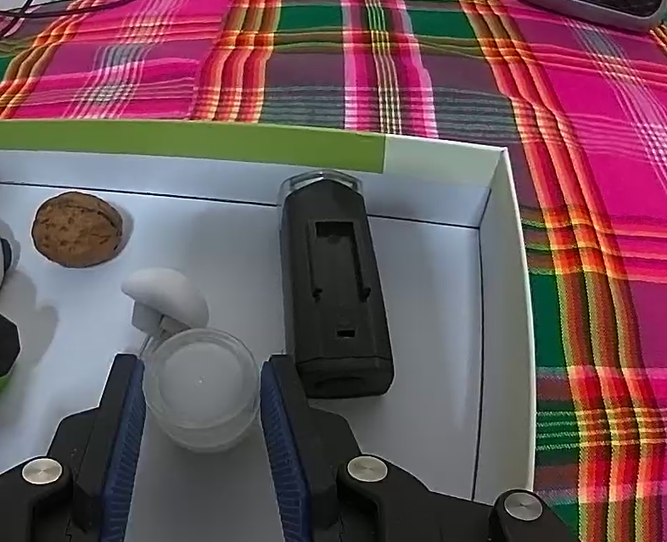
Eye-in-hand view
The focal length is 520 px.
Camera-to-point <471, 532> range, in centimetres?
7.4 cm.
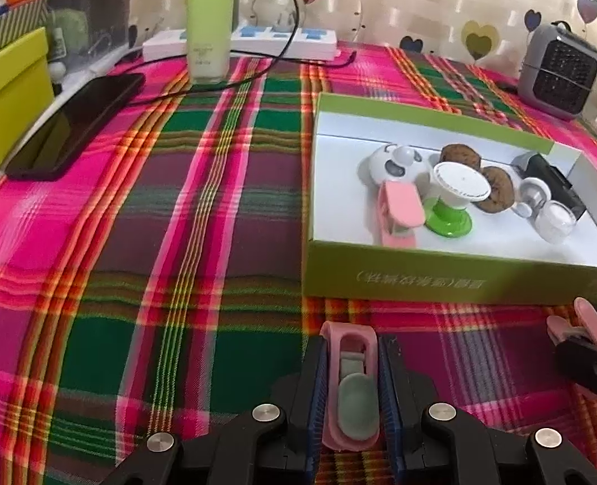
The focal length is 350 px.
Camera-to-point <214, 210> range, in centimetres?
18.9 cm.
